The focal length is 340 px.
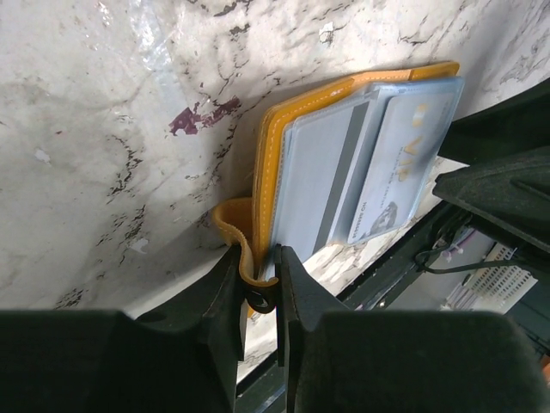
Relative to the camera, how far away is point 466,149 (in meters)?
0.22

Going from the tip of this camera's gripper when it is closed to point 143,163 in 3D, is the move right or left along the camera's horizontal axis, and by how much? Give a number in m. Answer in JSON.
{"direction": "left", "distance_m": 0.034}

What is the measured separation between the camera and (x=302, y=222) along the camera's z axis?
0.15 m

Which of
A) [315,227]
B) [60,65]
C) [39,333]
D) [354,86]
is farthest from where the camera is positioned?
[315,227]

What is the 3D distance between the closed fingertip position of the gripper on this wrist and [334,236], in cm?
5.5

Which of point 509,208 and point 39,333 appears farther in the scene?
point 509,208

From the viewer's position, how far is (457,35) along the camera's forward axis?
0.602ft

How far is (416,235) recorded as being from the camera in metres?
0.35

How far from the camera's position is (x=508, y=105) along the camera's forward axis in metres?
0.20

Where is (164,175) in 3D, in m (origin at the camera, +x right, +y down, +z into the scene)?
(-0.037, -0.011, 0.110)

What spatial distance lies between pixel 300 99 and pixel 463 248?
501 mm

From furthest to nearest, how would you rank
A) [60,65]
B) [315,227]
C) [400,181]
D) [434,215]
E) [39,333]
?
[434,215] > [400,181] > [315,227] > [60,65] > [39,333]

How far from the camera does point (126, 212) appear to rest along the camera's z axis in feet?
0.35

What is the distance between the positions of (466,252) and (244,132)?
541 mm

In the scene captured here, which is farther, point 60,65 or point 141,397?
point 60,65

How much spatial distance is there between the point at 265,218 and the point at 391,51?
0.10 metres

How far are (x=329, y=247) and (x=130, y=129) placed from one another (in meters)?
0.16

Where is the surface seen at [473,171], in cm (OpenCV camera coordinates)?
(10.0, -2.0, 17.2)

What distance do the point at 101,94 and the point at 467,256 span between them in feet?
2.02

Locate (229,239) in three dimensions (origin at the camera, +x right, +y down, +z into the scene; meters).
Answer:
(-0.019, 0.012, 0.135)

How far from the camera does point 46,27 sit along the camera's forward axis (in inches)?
2.77

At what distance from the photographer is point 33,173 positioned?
8.4 centimetres

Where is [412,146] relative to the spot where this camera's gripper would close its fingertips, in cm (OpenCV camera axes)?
(7.9, -5.3, 3.3)

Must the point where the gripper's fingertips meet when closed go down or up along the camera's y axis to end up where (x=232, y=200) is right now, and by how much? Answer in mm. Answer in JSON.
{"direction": "up", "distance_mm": 23}

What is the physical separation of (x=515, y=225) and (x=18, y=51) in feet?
0.70

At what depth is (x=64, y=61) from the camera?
0.08 meters
